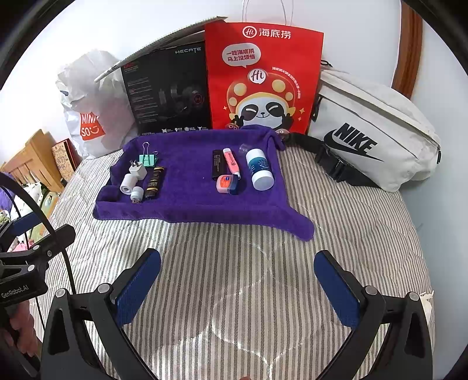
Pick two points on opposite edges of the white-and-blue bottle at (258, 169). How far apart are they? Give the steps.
Physical span ≈ 3.2 cm
Edges: (250, 172), (269, 166)
Apparent span = √((269 − 250)² + (172 − 166)²) = 20 px
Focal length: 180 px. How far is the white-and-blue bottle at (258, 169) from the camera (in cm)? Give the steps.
Distance from the camera = focal length × physical span ÷ apparent span = 180 × 3.2 ÷ 20 = 28.8 cm
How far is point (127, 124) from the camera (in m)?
0.387
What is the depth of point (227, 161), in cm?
33.9
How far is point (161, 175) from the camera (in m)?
0.327
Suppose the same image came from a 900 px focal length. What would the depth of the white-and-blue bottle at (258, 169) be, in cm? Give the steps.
Distance from the camera = focal length × physical span ÷ apparent span = 900 × 3.2 ÷ 20 = 144.0 cm
